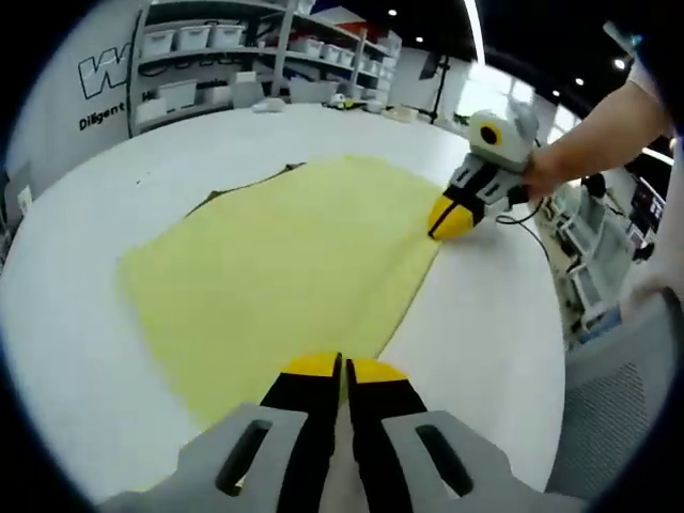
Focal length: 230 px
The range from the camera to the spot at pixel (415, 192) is 30.9 cm.
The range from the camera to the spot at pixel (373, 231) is 21.9 cm.
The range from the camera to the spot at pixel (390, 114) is 111.7 cm.
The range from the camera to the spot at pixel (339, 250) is 18.9 cm.
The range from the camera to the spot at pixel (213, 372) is 9.7 cm.
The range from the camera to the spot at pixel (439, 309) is 16.2 cm.
